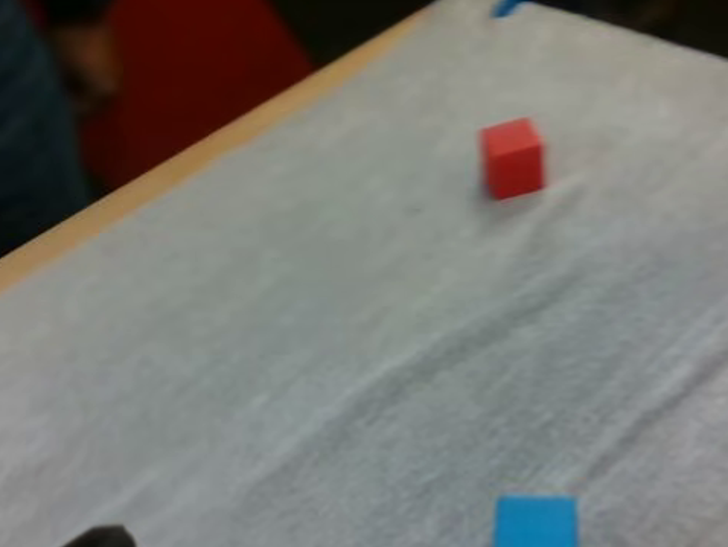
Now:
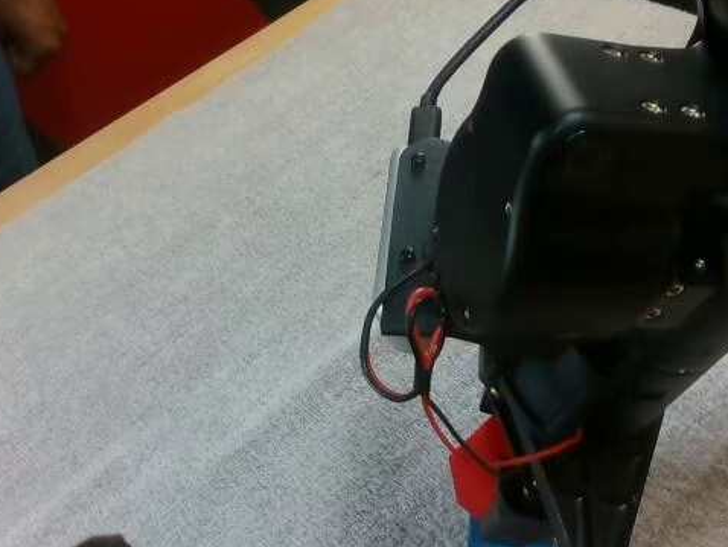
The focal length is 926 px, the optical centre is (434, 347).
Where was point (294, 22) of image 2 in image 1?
[339, 69]
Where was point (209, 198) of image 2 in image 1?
[252, 234]
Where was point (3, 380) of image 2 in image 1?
[50, 404]
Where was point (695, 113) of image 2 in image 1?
moved
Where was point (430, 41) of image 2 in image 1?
[468, 87]
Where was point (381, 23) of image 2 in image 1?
[422, 70]
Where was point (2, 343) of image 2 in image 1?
[50, 369]
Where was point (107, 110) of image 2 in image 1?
[160, 155]
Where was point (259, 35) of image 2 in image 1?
[305, 82]
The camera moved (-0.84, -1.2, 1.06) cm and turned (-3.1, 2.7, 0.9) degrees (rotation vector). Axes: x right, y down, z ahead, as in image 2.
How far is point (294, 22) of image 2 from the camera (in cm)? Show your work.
In image 1: (339, 69)
Lens distortion: small
Corrected for the turn = (339, 69) rotated by (3.1, -2.7, -0.9) degrees = (288, 13)
Disparity in y = 13 − 22 = -9 px, too small to triangulate
Depth by eye ≈ 83.2 cm
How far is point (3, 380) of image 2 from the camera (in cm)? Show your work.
In image 1: (50, 404)
Lens distortion: small
Corrected for the turn = (50, 404) rotated by (3.1, -2.7, -0.9) degrees = (-1, 361)
Disparity in y = 361 − 380 = -19 px
Pixels from centre = 361 − 347 = 14 px
Depth = (focal length × move down − pixels from centre × move ahead) ÷ disparity = (926 × (-1.2) − 14 × 1.06) ÷ (-19) = (-1111.2 − 14.84) ÷ (-19) = -1126.04 ÷ (-19) = 59.3 cm
